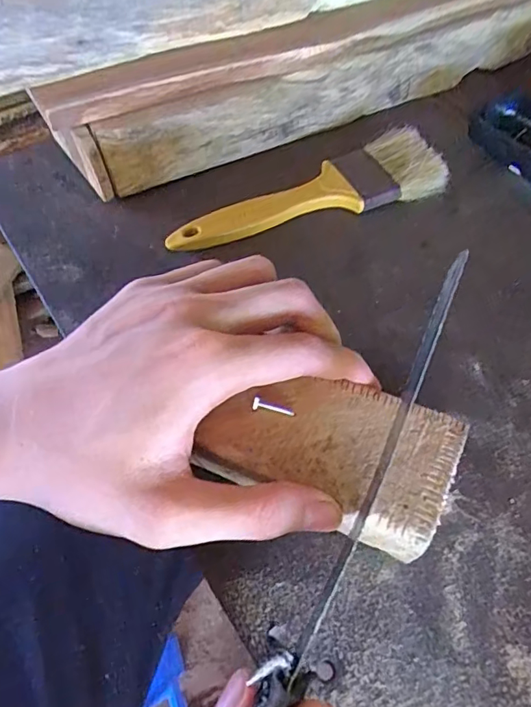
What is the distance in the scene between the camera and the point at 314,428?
0.668 ft

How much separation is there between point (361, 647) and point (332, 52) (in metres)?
0.331

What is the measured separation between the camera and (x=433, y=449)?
0.199 m

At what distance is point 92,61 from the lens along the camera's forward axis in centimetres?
29.2

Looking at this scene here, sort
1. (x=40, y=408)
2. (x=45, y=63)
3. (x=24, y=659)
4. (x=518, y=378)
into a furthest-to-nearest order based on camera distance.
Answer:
(x=24, y=659), (x=45, y=63), (x=518, y=378), (x=40, y=408)

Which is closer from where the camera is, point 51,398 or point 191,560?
point 51,398

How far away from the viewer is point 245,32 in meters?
0.322

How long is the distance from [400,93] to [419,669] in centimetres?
35.7

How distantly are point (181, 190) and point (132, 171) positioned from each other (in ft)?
0.105

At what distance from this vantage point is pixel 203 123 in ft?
1.022

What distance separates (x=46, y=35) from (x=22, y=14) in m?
0.014

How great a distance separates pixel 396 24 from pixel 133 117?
0.623 feet

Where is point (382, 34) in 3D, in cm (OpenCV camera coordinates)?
(7.7, -21.2, 34.1)

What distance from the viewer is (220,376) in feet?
0.583

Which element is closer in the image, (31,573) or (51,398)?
(51,398)

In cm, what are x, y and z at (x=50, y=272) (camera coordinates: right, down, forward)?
(-11.9, -4.5, 28.4)

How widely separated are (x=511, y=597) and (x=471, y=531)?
27 mm

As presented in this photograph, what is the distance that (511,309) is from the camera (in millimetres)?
275

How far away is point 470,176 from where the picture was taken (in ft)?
1.066

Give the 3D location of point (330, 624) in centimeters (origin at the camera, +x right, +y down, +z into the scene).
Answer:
(2.4, 10.1, 19.2)

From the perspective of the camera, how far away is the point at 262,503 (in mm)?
176

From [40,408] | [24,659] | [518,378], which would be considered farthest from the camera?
[24,659]

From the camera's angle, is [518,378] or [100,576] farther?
[100,576]
